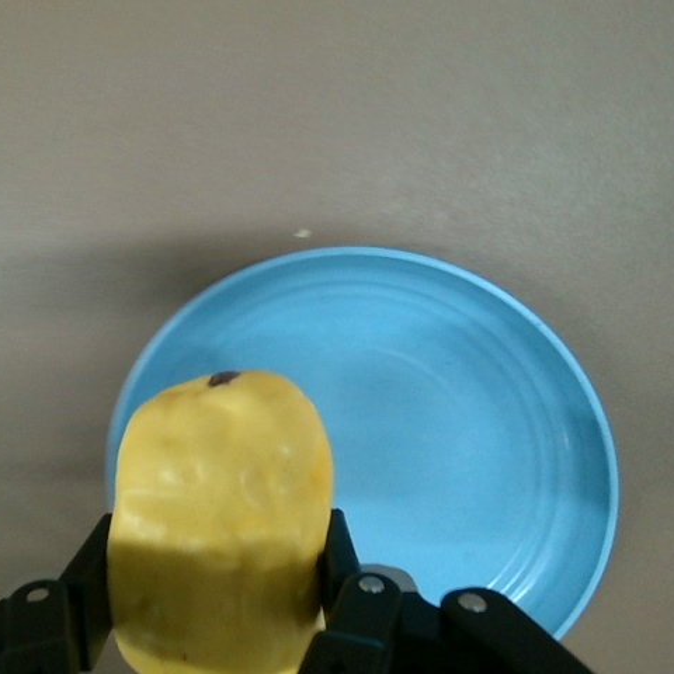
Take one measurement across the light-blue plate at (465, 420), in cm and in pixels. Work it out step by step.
Physical size ≈ 18.0 cm
Edge pixels: (152, 339), (617, 489)
Size in pixels = √((617 − 152)² + (489 − 339)²) = 489 px
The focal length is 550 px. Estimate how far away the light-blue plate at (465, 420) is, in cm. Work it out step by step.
Depth = focal length × physical size ÷ size in pixels = 550 × 18.0 ÷ 489 = 20.2 cm
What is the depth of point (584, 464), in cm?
20.1
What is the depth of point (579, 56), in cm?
19.3
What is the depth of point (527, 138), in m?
0.201
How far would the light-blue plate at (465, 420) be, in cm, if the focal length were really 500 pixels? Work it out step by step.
Depth = focal length × physical size ÷ size in pixels = 500 × 18.0 ÷ 489 = 18.4 cm
